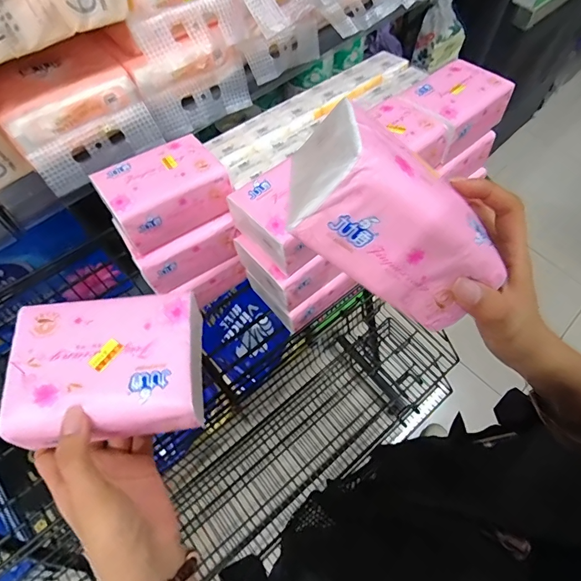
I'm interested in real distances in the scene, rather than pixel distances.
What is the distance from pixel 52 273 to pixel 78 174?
0.210 m

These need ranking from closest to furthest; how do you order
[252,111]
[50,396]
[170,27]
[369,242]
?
[369,242] < [50,396] < [170,27] < [252,111]

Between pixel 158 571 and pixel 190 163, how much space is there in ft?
1.139

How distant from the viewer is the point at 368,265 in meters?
0.212

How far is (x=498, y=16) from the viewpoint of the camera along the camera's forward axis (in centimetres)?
105.8

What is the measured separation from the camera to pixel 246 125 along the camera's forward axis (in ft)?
1.648

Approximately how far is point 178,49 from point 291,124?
0.570ft

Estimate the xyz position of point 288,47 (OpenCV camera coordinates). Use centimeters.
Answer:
(-0.2, -38.2, 62.5)

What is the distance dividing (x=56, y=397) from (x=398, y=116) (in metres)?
0.406

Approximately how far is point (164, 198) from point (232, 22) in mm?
303

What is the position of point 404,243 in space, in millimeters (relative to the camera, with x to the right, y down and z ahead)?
(59, -24, 203)

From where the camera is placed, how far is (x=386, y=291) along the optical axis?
0.733 feet

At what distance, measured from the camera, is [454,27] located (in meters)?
1.019

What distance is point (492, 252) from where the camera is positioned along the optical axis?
220mm

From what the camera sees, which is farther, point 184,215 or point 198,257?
point 198,257

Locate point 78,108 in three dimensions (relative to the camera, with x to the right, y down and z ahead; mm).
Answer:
(-253, -220, 505)

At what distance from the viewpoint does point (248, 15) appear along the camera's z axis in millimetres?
542

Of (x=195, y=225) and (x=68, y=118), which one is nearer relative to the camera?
(x=195, y=225)

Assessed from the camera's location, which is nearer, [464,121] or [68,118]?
[464,121]

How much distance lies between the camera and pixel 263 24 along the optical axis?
0.540m

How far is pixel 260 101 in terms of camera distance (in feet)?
3.121

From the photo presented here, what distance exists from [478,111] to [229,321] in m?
0.785

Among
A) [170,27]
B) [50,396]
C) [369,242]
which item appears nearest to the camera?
[369,242]
